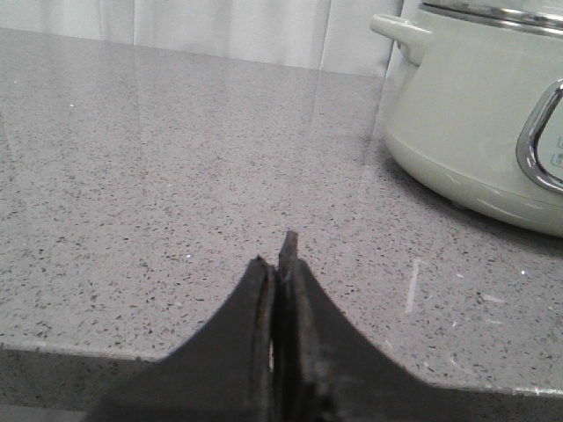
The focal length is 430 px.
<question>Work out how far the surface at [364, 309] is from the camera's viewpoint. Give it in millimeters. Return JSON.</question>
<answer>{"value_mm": 220}</answer>
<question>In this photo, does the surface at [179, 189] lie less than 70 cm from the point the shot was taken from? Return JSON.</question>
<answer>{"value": true}</answer>
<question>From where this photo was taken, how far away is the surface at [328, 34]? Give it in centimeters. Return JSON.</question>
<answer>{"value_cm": 72.3}</answer>
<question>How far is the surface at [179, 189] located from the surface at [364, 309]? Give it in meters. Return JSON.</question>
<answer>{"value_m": 0.159}</answer>
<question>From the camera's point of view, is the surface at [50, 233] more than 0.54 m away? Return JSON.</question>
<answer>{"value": false}</answer>
